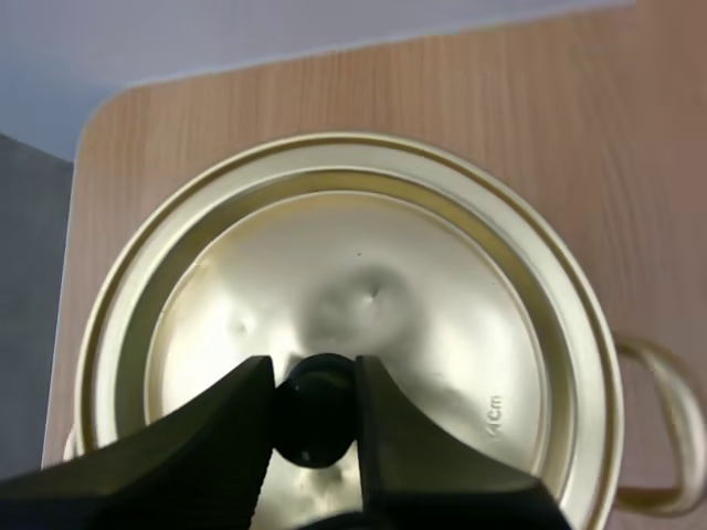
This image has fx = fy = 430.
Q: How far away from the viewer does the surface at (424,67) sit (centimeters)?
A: approximately 24.7 cm
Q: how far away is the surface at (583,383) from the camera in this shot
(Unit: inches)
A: approximately 5.2 in
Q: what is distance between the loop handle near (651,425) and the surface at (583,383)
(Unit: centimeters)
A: approximately 9.5 cm
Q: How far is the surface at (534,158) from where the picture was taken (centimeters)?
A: approximately 22.5 cm
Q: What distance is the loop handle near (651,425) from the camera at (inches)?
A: approximately 7.6 in
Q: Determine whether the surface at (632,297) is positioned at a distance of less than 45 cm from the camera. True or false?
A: true
